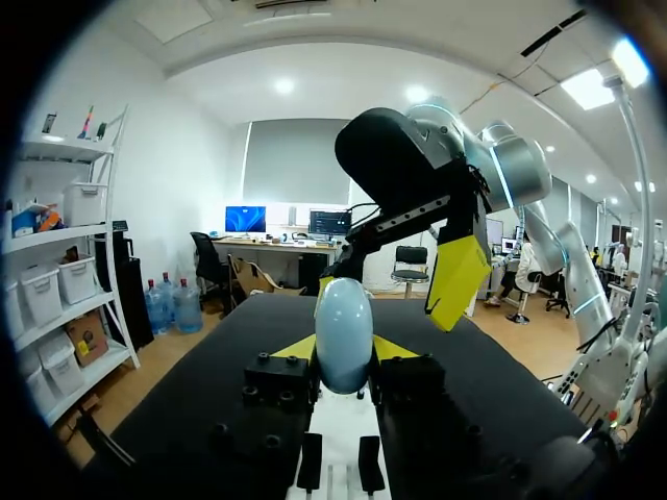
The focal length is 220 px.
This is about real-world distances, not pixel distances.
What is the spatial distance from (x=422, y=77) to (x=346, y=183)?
5.417ft

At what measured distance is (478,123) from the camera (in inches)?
80.80

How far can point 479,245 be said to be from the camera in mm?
85

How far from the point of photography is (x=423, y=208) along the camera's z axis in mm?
160

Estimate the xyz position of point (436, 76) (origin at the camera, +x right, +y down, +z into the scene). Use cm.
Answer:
(86.4, -166.3, 141.0)

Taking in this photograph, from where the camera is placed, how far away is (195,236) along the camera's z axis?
180.6cm

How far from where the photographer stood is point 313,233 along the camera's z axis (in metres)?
2.50

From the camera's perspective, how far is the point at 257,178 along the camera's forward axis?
2776 millimetres

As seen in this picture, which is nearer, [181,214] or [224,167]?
[181,214]

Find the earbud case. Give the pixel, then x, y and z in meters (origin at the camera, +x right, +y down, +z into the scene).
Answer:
(344,318), at (0.000, 0.028, 0.093)

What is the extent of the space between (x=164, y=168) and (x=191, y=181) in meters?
0.49

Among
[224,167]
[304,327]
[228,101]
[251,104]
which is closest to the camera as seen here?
[304,327]

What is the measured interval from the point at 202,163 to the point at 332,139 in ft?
5.77

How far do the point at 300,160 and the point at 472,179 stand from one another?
2.96 m

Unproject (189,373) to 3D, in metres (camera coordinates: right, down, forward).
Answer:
(-0.264, 0.204, 0.264)

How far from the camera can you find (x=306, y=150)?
8.916ft

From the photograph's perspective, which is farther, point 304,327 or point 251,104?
point 251,104

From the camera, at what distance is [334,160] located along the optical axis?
272.9cm
